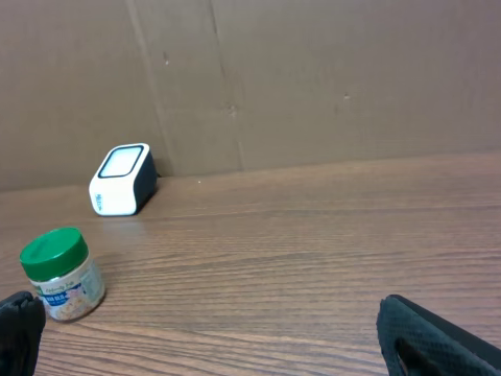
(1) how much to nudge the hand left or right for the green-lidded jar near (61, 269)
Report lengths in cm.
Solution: 16.2 centimetres left
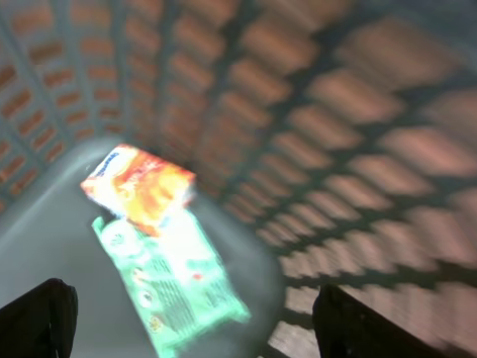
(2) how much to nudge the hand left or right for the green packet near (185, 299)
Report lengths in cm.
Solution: 0.5 centimetres left
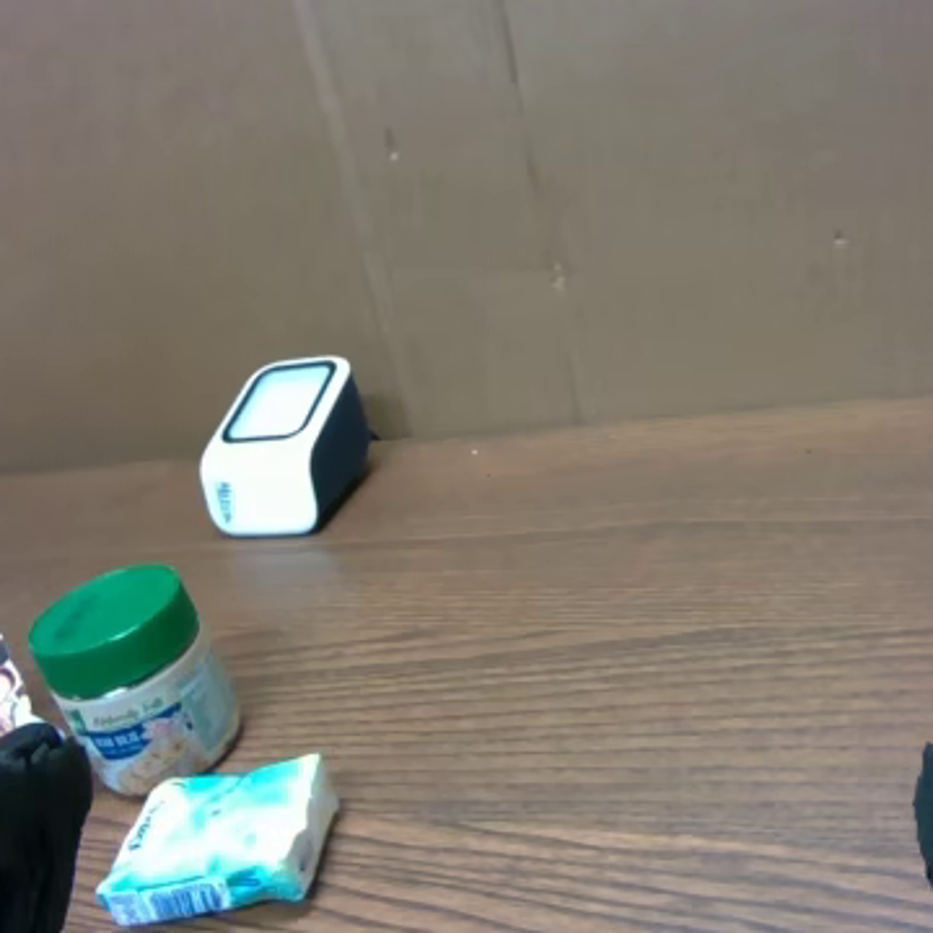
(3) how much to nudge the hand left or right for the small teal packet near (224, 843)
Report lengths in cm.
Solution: 10.7 centimetres left
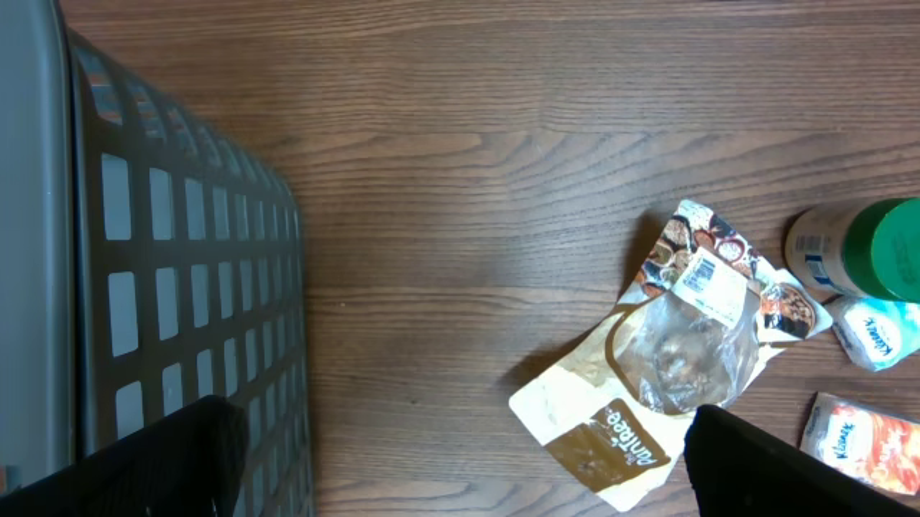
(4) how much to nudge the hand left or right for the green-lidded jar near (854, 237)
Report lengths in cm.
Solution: 24.9 centimetres right
